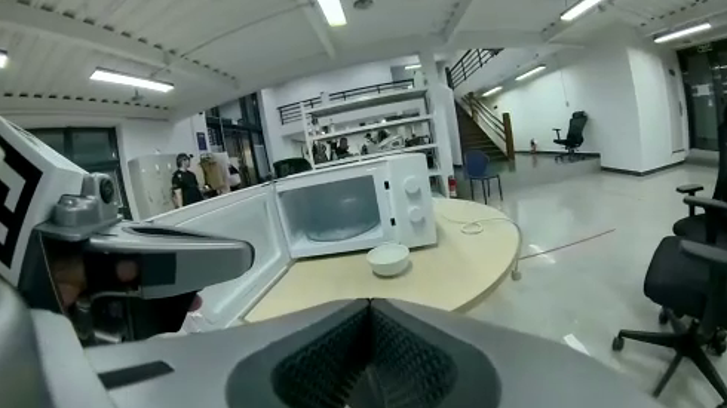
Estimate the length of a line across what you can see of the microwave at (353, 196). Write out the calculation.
Real span ≈ 24.1 cm
Edges: (349, 165), (360, 249)
Span in pixels = √((360 − 349)² + (249 − 165)²) = 85 px
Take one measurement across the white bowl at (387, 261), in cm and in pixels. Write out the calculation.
Real span ≈ 9.2 cm
Edges: (368, 260), (408, 260)
Span in pixels = 408 − 368 = 40 px
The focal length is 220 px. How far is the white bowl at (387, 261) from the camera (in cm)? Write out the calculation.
Depth = focal length × real span / span in pixels = 220 × 9.2 / 40 = 50.6 cm
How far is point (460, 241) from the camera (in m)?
0.605
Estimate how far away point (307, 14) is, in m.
2.069
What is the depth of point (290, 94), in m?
5.033
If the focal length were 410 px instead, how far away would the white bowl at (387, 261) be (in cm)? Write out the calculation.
Depth = focal length × real span / span in pixels = 410 × 9.2 / 40 = 94.3 cm
